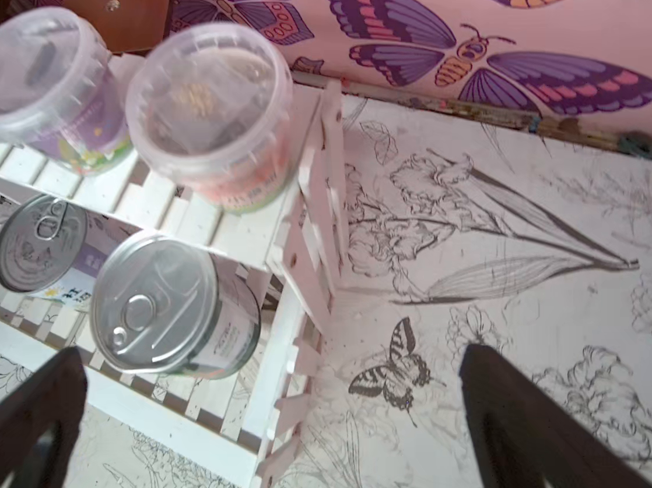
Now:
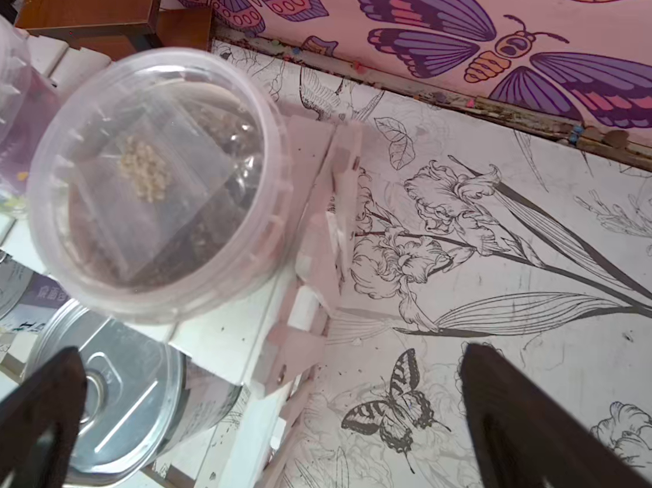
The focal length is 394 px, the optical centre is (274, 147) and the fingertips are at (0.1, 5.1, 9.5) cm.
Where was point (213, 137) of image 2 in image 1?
[242, 74]
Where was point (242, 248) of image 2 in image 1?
[263, 129]
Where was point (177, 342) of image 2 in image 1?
[214, 245]
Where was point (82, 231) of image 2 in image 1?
[159, 136]
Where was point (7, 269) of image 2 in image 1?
[59, 241]
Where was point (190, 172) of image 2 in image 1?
[228, 96]
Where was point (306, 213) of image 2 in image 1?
[306, 143]
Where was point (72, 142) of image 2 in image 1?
[146, 89]
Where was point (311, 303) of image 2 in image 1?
[314, 238]
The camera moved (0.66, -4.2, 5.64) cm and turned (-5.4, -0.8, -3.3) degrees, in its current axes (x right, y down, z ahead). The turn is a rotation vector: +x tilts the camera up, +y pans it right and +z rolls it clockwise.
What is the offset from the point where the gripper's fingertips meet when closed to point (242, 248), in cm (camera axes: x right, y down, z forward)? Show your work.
Match in image 1: (263, 129)
Lens distortion: small
With the camera's turn undone = (263, 129) rotated by (5.4, 0.8, 3.3) degrees = (271, 91)
Shift in y = 91 - 248 = -157 px
Pixels from centre = 91 - 147 = -56 px
Depth = (focal length * move down - pixels from centre * move ahead) / shift = (394 * (-4.2) - (-56) * 5.64) / (-157) = (-1654.8 - (-315.84)) / (-157) = -1338.96 / (-157) = 8.5 cm
Right of the camera: about -0.7 cm
Down from the camera: about 2.0 cm
From the fingertips = (right, down, depth) - fingertips = (-0.7, 2.0, 8.5) - (0.1, 5.1, 9.5) = (-0.8, -3.1, -1.0) cm
Between the fingers? no
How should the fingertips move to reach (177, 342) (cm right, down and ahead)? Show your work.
Match in image 1: (214, 245)
Lens distortion: small
With the camera's turn undone = (214, 245) rotated by (5.4, 0.8, 3.3) degrees = (216, 203)
Shift in y = 203 - 342 = -139 px
Pixels from centre = 203 - 147 = 56 px
Depth = (focal length * move down - pixels from centre * move ahead) / shift = (394 * (-4.2) - 56 * 5.64) / (-139) = (-1654.8 - 315.84) / (-139) = -1970.64 / (-139) = 14.2 cm
Right of the camera: about -3.5 cm
Down from the camera: about 6.6 cm
From the fingertips = (right, down, depth) - fingertips = (-3.5, 6.6, 14.2) - (0.1, 5.1, 9.5) = (-3.6, 1.5, 4.7) cm
Between the fingers? no
